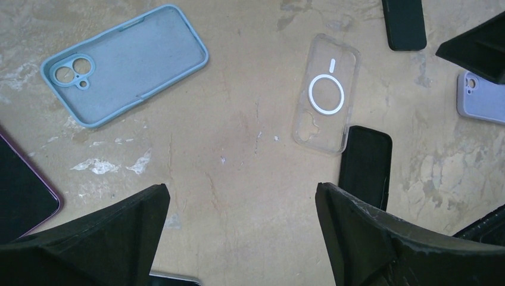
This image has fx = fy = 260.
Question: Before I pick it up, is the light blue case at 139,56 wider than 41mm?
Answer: Yes

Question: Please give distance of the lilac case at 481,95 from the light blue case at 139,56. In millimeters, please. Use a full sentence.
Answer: The 3D distance between the lilac case at 481,95 and the light blue case at 139,56 comes to 537mm.

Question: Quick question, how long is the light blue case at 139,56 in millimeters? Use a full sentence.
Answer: At full length, the light blue case at 139,56 measures close to 153mm.

